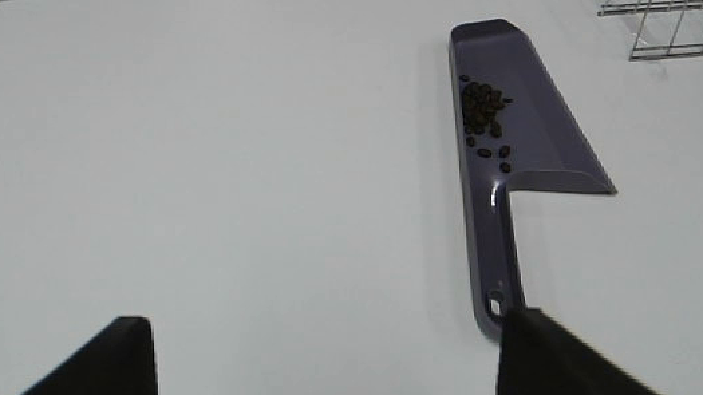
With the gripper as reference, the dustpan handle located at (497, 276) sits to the right.
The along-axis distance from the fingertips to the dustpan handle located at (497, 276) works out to 282 mm.
